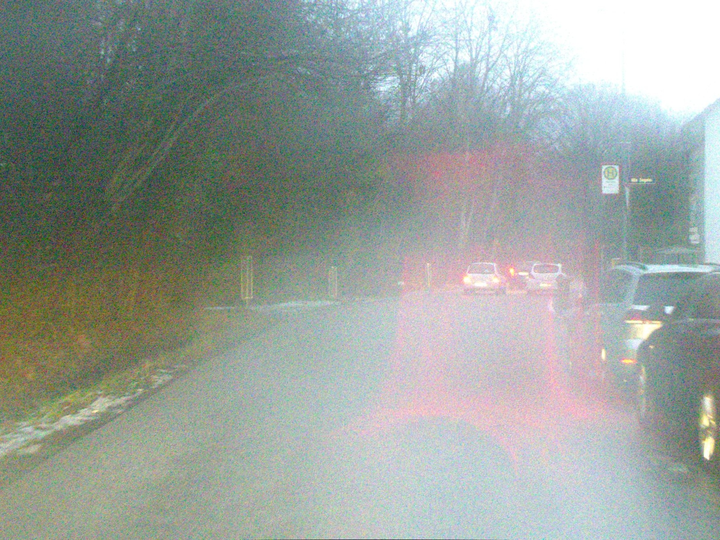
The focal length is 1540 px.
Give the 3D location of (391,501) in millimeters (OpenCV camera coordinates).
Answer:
(187, 1379, 9242)

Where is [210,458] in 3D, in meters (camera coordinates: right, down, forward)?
(-1.08, 1.35, 11.13)

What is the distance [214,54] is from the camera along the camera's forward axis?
78.6 feet

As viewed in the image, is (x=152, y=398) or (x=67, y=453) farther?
(x=152, y=398)

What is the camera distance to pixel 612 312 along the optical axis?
16.3m

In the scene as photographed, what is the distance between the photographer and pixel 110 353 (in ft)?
86.6

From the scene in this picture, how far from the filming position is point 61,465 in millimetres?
10678

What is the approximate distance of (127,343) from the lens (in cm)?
2862

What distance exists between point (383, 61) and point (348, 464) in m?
13.8

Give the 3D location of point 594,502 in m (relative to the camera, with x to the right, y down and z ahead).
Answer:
(1.45, 1.43, 9.53)

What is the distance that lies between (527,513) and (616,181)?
2920 cm

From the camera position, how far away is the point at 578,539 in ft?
27.1

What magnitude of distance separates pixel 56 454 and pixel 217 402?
3512mm

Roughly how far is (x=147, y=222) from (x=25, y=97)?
9024 millimetres

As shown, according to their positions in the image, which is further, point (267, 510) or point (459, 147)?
point (459, 147)

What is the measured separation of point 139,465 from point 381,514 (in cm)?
261

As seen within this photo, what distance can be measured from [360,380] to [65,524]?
30.6ft

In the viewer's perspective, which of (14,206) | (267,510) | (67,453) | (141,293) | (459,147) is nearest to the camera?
(267,510)

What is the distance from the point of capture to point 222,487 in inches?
380

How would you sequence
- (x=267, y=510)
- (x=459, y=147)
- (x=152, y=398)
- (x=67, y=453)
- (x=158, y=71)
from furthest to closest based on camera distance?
(x=459, y=147) > (x=158, y=71) > (x=152, y=398) > (x=67, y=453) > (x=267, y=510)

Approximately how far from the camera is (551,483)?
10.2 metres

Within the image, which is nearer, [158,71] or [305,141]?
[158,71]

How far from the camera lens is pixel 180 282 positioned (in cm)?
3295
